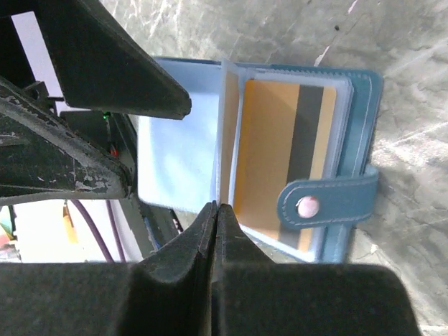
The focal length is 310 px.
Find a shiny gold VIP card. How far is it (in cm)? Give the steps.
Location: (288, 108)
Edge pixels: (275, 238), (290, 82)
Span in the image = √((290 − 275)² + (238 − 82)²) = 157 px
True span ≈ 8.6 cm
Distance from the camera = focal length × true span / span in the image = 310 × 8.6 / 157 = 17.0 cm
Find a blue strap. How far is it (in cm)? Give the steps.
Location: (346, 194)
Edge pixels: (278, 212), (376, 192)
Span in the image = √((376 − 278)² + (212 − 192)²) = 100 px
True span ≈ 4.5 cm
Distance from the camera = focal length × true span / span in the image = 310 × 4.5 / 100 = 13.9 cm
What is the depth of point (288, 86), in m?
0.156
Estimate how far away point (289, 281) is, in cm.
3.2
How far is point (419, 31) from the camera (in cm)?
12.0
